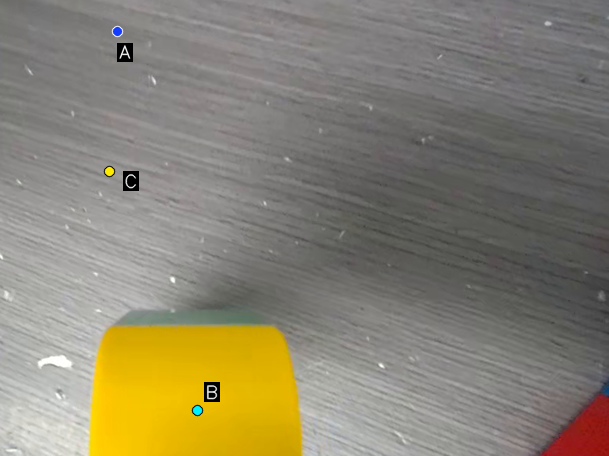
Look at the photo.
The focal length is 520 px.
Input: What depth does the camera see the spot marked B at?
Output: 7.8 cm
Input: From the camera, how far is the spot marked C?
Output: 22.0 cm
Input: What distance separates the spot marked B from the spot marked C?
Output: 16.6 cm
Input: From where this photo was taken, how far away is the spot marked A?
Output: 22.3 cm
